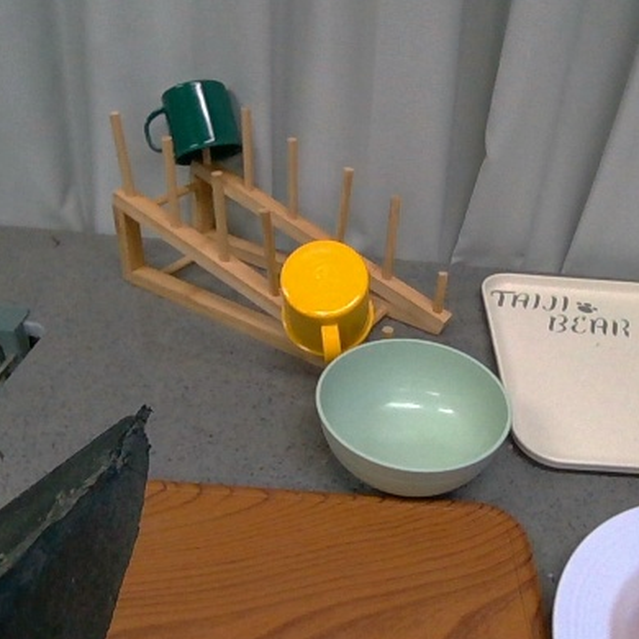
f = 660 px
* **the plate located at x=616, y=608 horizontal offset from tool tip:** 14.1 centimetres right
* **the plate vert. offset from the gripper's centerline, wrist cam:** 26.2 centimetres down
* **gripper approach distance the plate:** 16.2 centimetres
